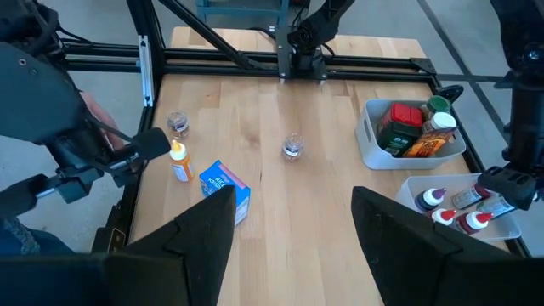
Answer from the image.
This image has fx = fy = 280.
Under 100 centimeters from the camera, the spot at column 256, row 48?
Yes
depth from camera for the spot at column 179, row 176
52.5 centimeters
What depth would a depth sensor at the camera report for the spot at column 110, row 76?
166.8 centimeters
Distance of the spot at column 438, row 169 from the lens?
61.5 centimeters
Tell me the distance from the viewpoint to the spot at column 270, row 86.
70.3 centimeters
What's the z-distance of the spot at column 427, row 212 from the camera?
48.6 centimeters
What distance separates the spot at column 221, row 168 from the camera?
42.8 centimeters
